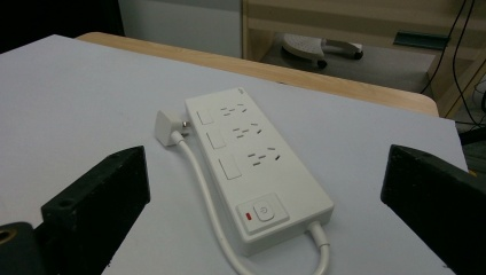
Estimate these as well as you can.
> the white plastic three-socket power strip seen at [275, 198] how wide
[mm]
84mm
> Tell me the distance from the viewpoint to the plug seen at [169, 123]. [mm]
283mm
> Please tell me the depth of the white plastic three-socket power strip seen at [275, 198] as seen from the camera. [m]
0.216m
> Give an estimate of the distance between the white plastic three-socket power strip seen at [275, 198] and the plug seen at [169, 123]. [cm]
14.7cm
